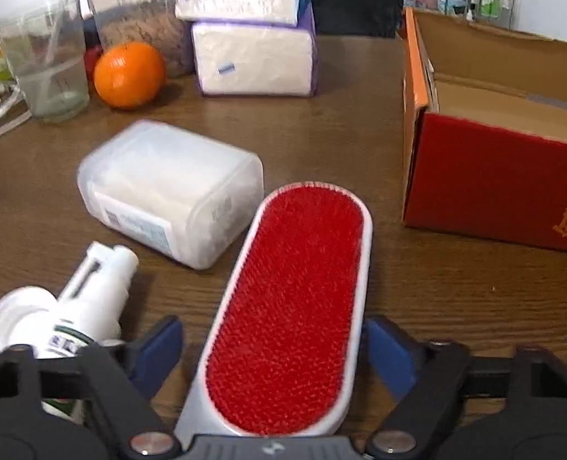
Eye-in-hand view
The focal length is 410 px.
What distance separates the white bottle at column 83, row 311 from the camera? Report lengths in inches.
The depth is 6.0 in.
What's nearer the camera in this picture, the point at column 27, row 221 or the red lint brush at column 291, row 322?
The red lint brush at column 291, row 322 is closer to the camera.
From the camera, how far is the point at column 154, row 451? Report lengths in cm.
Looks like 5.7 cm.
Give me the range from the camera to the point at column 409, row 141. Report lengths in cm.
21.0 cm, roughly.
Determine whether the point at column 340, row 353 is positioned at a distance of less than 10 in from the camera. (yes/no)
yes
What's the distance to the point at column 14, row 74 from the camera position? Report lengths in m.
About 0.299 m.
